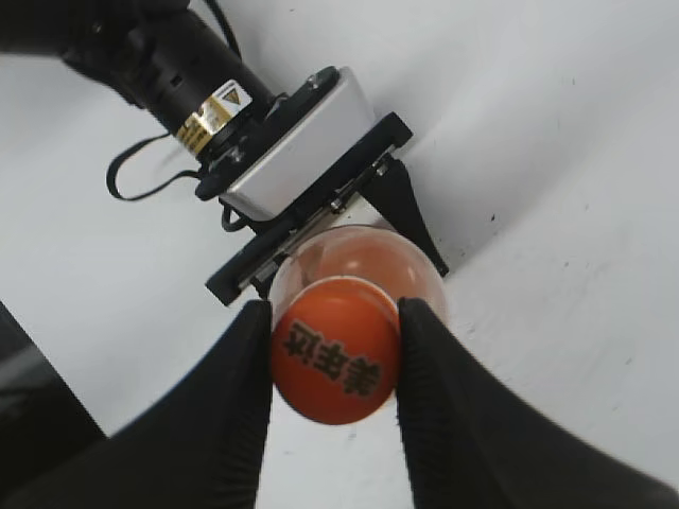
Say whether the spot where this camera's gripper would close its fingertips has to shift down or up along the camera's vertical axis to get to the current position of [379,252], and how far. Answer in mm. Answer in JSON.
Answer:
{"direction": "up", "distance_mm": 20}

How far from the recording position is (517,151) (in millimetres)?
336

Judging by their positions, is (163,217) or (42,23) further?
(163,217)

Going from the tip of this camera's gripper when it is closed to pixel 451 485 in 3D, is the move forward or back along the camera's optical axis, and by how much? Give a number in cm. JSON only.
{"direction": "back", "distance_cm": 4.8}

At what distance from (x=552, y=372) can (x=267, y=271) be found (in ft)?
0.630

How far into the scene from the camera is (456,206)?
34.2 cm

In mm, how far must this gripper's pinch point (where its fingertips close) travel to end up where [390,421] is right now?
249

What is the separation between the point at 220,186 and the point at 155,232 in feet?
0.601

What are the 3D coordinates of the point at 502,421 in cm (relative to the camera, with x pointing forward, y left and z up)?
(7.3, -2.2, -2.6)

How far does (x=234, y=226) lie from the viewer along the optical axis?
0.283 meters

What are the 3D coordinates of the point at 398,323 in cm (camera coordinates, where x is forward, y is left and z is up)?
(11.1, -1.2, -1.9)

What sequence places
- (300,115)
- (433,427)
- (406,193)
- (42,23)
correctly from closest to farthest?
1. (433,427)
2. (300,115)
3. (42,23)
4. (406,193)

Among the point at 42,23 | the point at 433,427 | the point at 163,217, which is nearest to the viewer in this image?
the point at 433,427

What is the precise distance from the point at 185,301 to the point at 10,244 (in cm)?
14.1

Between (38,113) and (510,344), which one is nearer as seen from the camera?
(510,344)

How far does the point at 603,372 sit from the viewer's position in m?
0.329

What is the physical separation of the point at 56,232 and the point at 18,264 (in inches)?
1.51

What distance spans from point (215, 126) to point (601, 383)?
0.911 ft

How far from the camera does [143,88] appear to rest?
264 millimetres

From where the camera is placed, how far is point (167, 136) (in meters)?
0.359

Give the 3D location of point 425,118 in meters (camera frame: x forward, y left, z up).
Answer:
(0.344, -0.056, 0.077)

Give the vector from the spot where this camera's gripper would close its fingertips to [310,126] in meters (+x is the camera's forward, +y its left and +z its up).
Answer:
(0.083, 0.011, 0.068)

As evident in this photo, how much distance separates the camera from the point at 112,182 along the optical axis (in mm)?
323

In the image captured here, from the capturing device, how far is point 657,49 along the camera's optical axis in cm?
32.2

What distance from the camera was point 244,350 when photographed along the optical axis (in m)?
0.093

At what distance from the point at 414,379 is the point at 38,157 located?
37.9 centimetres

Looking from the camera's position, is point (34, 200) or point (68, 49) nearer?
point (68, 49)
